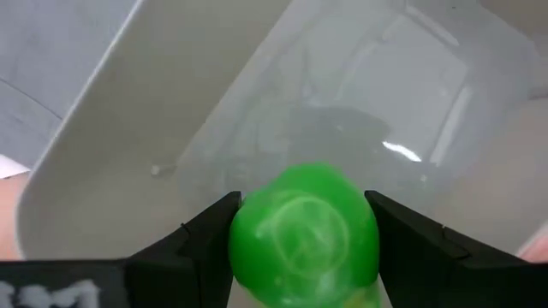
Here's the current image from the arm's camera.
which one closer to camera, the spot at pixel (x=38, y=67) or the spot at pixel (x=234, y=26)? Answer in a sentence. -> The spot at pixel (x=234, y=26) is closer to the camera.
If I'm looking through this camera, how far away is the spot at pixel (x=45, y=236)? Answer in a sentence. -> I'd say 8.9 cm.
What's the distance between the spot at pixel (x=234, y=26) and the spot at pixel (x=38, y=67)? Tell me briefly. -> Close to 12.1 cm.
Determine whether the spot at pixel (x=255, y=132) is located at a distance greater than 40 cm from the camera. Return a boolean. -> false
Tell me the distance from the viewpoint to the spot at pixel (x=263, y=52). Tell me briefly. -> Roughly 14.9 cm.
